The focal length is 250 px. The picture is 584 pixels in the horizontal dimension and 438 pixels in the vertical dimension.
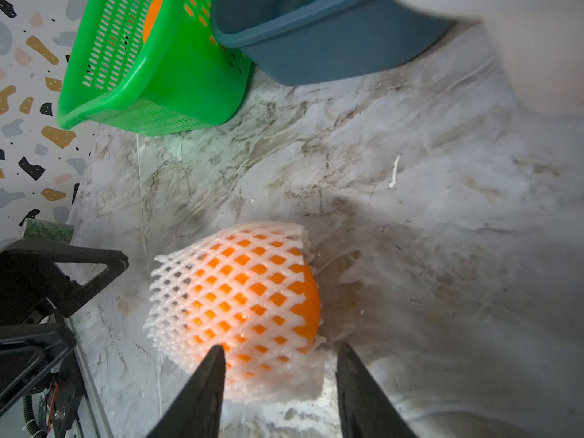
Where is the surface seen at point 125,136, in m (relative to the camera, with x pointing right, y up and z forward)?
(-0.287, 0.132, 0.407)

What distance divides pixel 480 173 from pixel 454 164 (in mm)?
12

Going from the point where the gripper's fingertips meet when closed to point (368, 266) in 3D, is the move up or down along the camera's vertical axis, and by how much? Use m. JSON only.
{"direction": "up", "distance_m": 0.025}

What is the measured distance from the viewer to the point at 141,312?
267 mm

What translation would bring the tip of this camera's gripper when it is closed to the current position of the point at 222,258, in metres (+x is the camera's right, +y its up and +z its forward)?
(-0.032, 0.031, 0.029)

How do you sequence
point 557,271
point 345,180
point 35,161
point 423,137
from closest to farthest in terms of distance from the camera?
point 557,271, point 423,137, point 345,180, point 35,161

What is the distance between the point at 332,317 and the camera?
0.15 meters

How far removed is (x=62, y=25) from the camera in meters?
0.47

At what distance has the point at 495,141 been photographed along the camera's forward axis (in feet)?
0.40

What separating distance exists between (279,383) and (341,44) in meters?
0.16

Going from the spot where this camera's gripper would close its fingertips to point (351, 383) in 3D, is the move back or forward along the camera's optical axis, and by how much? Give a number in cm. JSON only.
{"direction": "back", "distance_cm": 1.9}

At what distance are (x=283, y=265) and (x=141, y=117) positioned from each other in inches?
8.57

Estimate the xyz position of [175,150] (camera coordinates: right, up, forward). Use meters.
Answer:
(-0.145, 0.079, 0.298)

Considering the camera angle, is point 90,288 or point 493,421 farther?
point 90,288

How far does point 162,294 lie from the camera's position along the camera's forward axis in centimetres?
13.1

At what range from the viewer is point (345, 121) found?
170 mm

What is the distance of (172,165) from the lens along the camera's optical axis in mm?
293

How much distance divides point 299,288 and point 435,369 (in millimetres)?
72

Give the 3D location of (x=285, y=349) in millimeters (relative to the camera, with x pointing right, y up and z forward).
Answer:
(-3, -52, 104)

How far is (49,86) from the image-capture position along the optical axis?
1.592 feet

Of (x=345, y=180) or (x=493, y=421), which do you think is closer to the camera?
(x=493, y=421)

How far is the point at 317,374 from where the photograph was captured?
0.10 meters

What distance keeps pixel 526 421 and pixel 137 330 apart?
0.31 m

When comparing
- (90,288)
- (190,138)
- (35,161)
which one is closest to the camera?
(90,288)

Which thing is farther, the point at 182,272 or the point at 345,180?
the point at 345,180

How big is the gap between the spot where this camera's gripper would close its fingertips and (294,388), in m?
0.02

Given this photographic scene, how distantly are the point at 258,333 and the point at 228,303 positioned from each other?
0.02m
